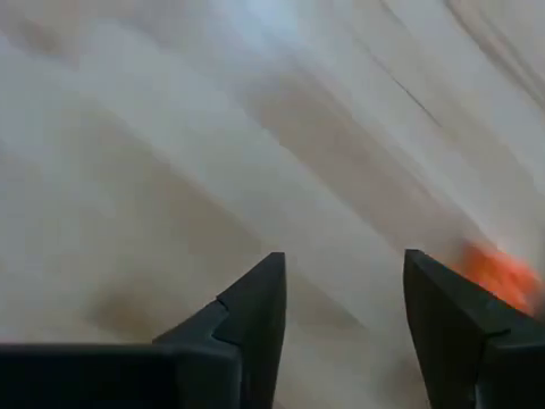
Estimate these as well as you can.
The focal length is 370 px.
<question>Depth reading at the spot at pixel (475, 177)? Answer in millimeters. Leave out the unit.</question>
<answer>203</answer>
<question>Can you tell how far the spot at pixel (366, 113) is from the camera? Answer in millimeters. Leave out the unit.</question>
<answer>192</answer>
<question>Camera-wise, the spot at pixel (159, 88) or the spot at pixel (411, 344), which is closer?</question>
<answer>spot at pixel (159, 88)</answer>
